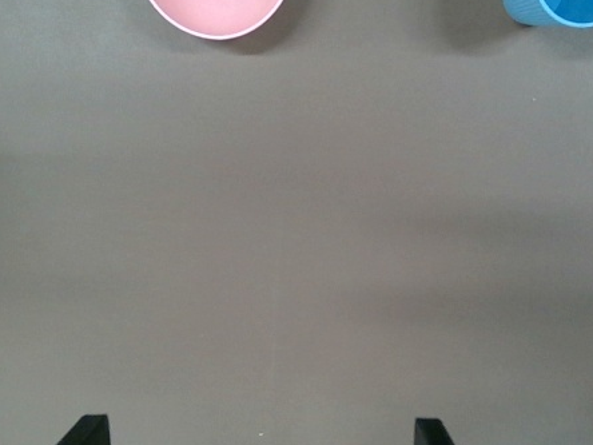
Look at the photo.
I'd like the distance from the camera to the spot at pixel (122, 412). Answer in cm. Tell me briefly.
The distance between the lens and the spot at pixel (122, 412) is 60.8 cm.
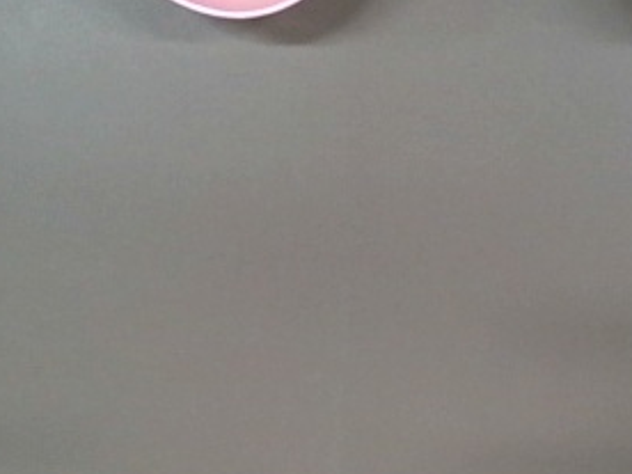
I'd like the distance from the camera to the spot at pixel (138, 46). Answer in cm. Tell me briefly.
The distance between the lens and the spot at pixel (138, 46) is 52.9 cm.
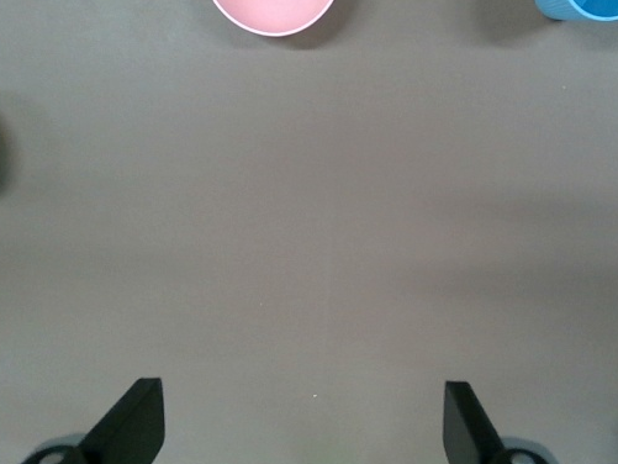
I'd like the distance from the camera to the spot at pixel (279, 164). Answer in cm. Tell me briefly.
The distance between the lens and the spot at pixel (279, 164) is 54.4 cm.
